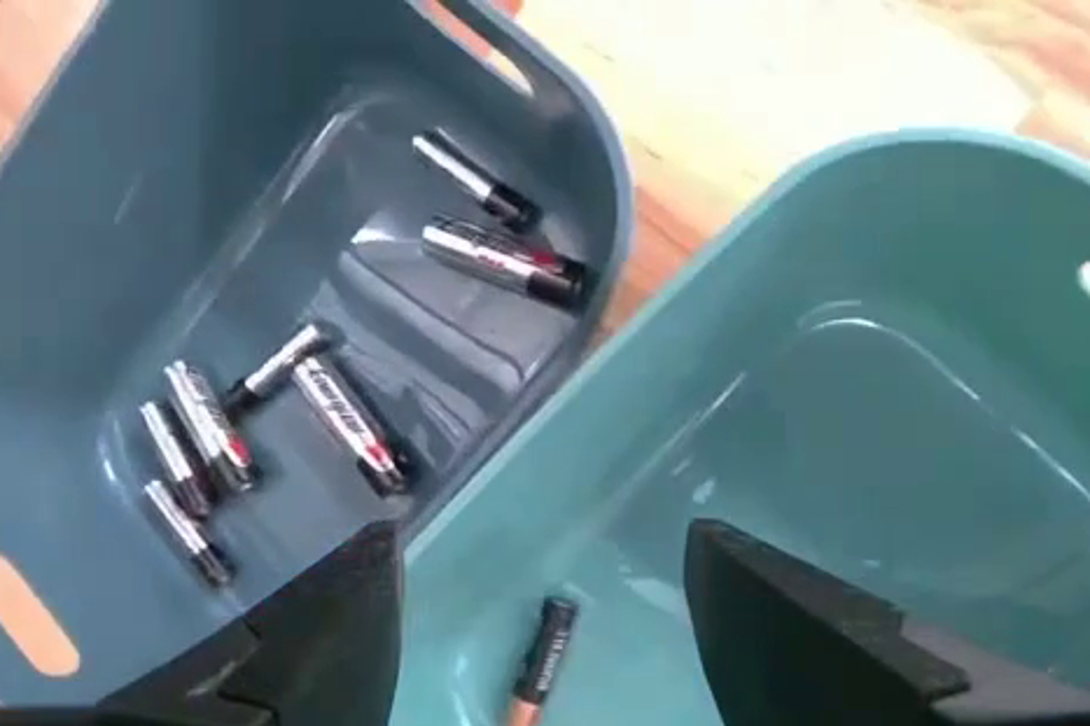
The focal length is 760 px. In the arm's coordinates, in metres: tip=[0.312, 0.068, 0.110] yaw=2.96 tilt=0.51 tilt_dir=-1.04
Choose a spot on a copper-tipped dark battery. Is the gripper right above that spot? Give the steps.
Copper-tipped dark battery: pixel (559, 610)
Spot straight below the gripper: (659, 491)
Error right in the picture ≈ -0.029 m
Error up in the picture ≈ -0.036 m
Picture right, in the arm's axes = (cos(yaw), sin(yaw)) = (cos(2.96), sin(2.96)) = (-0.984, 0.181)
Picture up, in the arm's axes = (-sin(yaw), cos(yaw)) = (-0.181, -0.984)
Move = error right × picture right + error up × picture up = -0.029 × (-0.984, 0.181) + (-0.036) × (-0.181, -0.984) = (0.035, 0.030) m
New position = tip + move = (0.312, 0.068) + (0.035, 0.030) = (0.347, 0.098) m
Length of the move = √(0.035² + 0.030²) = 0.046 m
Lined up (within 0.02 m)? 0.046 ≥ 0.02, so no
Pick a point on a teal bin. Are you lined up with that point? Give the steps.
Teal bin: pixel (906, 386)
Spot straight below the gripper: (659, 491)
Error right in the picture ≈ 0.065 m
Error up in the picture ≈ 0.029 m
Picture right, in the arm's axes = (cos(yaw), sin(yaw)) = (cos(2.96), sin(2.96)) = (-0.984, 0.181)
Picture up, in the arm's axes = (-sin(yaw), cos(yaw)) = (-0.181, -0.984)
Move = error right × picture right + error up × picture up = 0.065 × (-0.984, 0.181) + 0.029 × (-0.181, -0.984) = (-0.069, -0.017) m
New position = tip + move = (0.312, 0.068) + (-0.069, -0.017) = (0.243, 0.051) m
Length of the move = √((-0.069)² + (-0.017)²) = 0.071 m
Lined up (within 0.02 m)? 0.071 ≥ 0.02, so no
